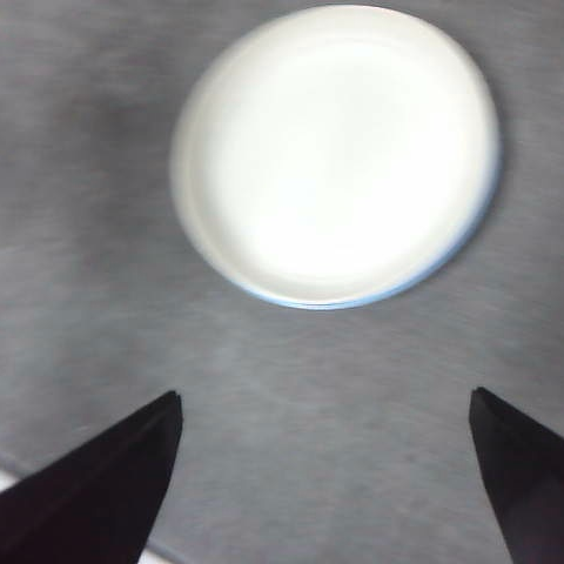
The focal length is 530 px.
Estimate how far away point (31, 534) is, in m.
0.070
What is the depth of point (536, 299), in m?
0.315
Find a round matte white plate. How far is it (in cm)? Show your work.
Position in the image: (333, 161)
Edges: (172, 157), (496, 157)
Size in the image = 496 − 172 = 324 px
Actual size ≈ 23.4 cm
Depth = focal length × actual size ÷ size in the image = 530 × 23.4 ÷ 324 = 38.3 cm
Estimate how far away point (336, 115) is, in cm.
37.2
